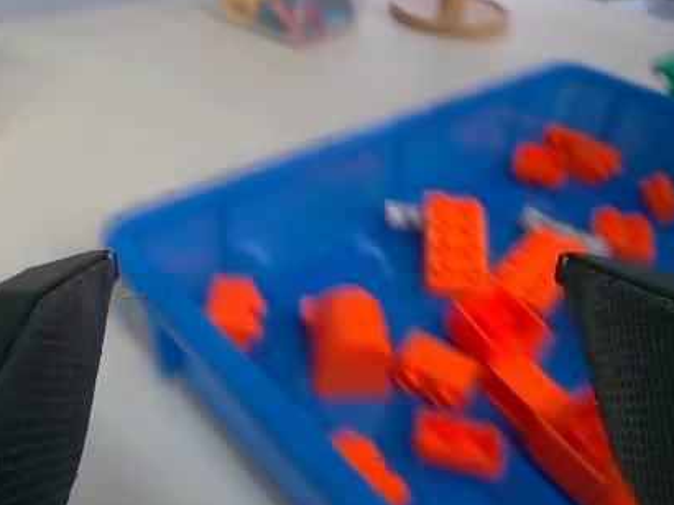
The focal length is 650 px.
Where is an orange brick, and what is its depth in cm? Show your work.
Pixel: (456, 221)
Edge pixels: (424, 243), (487, 243)
Size in the image = 487 - 424 = 63 px
True size ≈ 3.3 cm
Depth = focal length * true size / size in the image = 650 * 3.3 / 63 = 34.0 cm
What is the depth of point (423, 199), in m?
0.391
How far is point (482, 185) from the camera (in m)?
0.412
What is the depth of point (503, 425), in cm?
25.9
